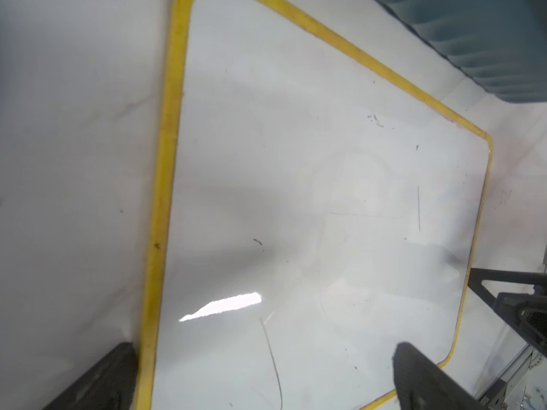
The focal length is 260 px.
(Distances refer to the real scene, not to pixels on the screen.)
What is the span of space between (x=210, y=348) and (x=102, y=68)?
10.5cm

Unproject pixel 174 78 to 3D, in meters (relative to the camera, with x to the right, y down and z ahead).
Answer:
(-0.034, -0.040, 0.089)

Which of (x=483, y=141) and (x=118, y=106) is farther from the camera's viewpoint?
(x=483, y=141)

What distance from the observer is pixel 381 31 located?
143mm

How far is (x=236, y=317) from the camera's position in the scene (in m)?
0.118

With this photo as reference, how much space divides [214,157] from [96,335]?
0.071m

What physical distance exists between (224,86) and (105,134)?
1.72 inches

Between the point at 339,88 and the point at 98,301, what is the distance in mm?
133

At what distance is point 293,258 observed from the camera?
13.1 cm

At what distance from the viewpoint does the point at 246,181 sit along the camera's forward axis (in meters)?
0.110

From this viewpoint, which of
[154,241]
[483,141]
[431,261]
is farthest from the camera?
[483,141]

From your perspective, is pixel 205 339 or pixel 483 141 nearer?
pixel 205 339

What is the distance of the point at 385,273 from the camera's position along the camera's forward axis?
180 millimetres

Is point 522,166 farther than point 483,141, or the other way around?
point 522,166

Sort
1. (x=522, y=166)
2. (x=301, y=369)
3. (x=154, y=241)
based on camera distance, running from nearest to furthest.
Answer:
(x=154, y=241)
(x=301, y=369)
(x=522, y=166)

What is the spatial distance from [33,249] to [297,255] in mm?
101

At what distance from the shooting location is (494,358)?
38.2 cm

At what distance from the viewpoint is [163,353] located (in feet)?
0.331

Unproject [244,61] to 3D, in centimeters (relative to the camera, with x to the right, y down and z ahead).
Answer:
(-1.1, -5.1, 10.2)

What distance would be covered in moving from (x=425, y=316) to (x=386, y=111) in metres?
0.171

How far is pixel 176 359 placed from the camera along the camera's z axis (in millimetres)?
104

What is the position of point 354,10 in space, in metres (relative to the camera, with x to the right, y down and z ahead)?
(0.039, -0.088, 0.130)

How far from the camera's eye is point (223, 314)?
114mm
